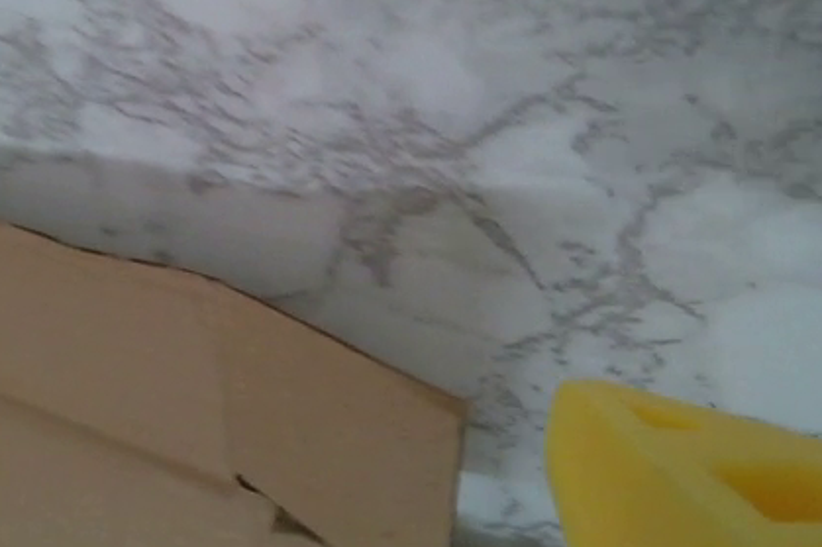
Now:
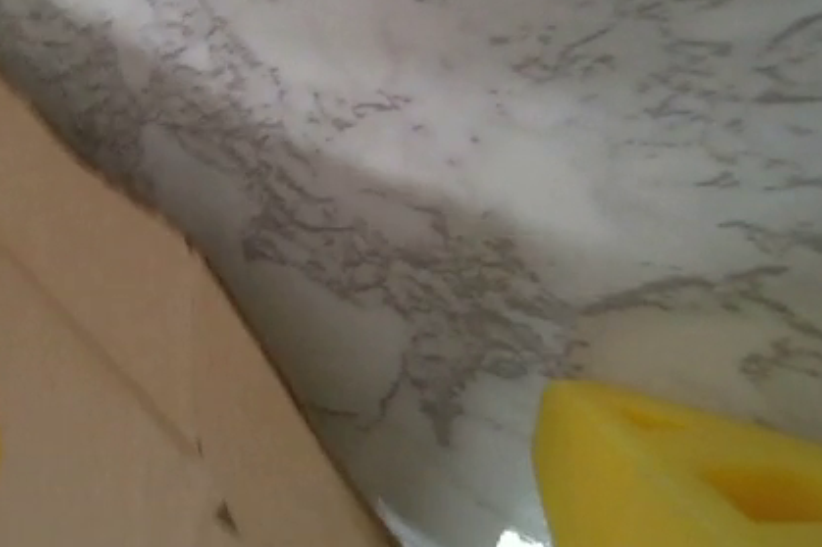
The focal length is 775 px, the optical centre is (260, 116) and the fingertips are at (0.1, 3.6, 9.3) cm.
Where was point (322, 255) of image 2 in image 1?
[264, 168]
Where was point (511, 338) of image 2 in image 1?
[421, 181]
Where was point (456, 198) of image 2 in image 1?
[366, 90]
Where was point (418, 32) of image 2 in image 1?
out of view
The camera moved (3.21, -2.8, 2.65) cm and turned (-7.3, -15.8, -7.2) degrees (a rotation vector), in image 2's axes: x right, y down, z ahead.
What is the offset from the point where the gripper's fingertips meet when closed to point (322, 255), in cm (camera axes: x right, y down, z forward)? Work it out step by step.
Same point in image 1: (264, 168)
Lens distortion: small
With the camera's turn undone = (264, 168) rotated by (7.3, 15.8, 7.2) degrees = (483, 83)
Shift in y = 83 − 255 = -172 px
Pixels from centre = 83 − 116 = -33 px
Depth = (focal length × move down − pixels from centre × move ahead) / shift = (775 × (-2.8) − (-33) × 2.65) / (-172) = (-2170 − (-87.45)) / (-172) = -2082.55 / (-172) = 12.1 cm
Right of the camera = (x − centre x) × depth / focal length = (322 − 260) × 12.1 / 775 = 1.0 cm
Down from the camera = (y − centre y) × depth / focal length = (255 − 116) × 12.1 / 775 = 2.2 cm
Offset = (right, down, depth) − fingertips = (1.0, 2.2, 12.1) − (0.1, 3.6, 9.3) = (0.9, -1.4, 2.8) cm
Would the fingertips close on that exact spot? no
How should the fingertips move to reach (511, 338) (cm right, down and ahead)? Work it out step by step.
Same point in image 1: (421, 181)
Lens distortion: small
With the camera's turn undone = (421, 181) rotated by (7.3, 15.8, 7.2) degrees = (658, 119)
Shift in y = 119 − 338 = -219 px
Pixels from centre = 119 − 116 = 3 px
Depth = (focal length × move down − pixels from centre × move ahead) / shift = (775 × (-2.8) − 3 × 2.65) / (-219) = (-2170 − 7.95) / (-219) = -2177.95 / (-219) = 9.9 cm
Right of the camera = (x − centre x) × depth / focal length = (511 − 260) × 9.9 / 775 = 3.2 cm
Down from the camera = (y − centre y) × depth / focal length = (338 − 116) × 9.9 / 775 = 2.8 cm
Offset = (right, down, depth) − fingertips = (3.2, 2.8, 9.9) − (0.1, 3.6, 9.3) = (3.1, -0.8, 0.6) cm
Would the fingertips close on that exact spot? maybe
